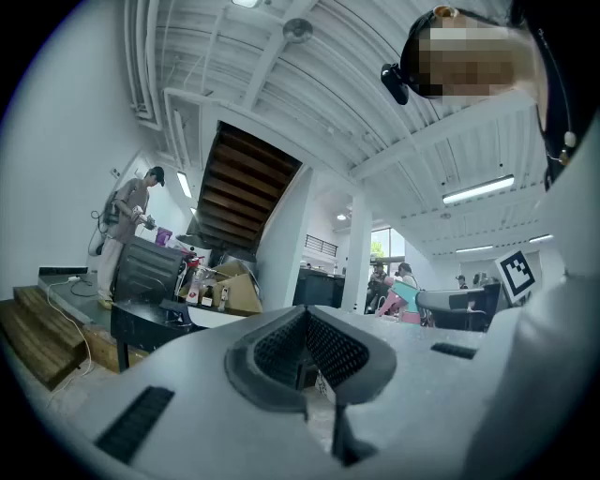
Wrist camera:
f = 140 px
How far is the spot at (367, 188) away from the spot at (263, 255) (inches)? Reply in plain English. The vector from the spot at (367, 188) to the spot at (263, 255) has a length of 81in.
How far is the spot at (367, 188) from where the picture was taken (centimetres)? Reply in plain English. The range from the camera to the spot at (367, 188) is 208cm.
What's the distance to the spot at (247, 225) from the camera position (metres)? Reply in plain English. The distance between the lens and the spot at (247, 225) is 2.54m.
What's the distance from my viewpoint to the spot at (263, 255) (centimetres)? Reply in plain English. From the lens, the spot at (263, 255) is about 243cm away.
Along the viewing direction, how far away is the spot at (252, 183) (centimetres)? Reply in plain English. From where the picture was taken, the spot at (252, 183) is about 201cm away.
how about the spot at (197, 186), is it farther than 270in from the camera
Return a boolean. False
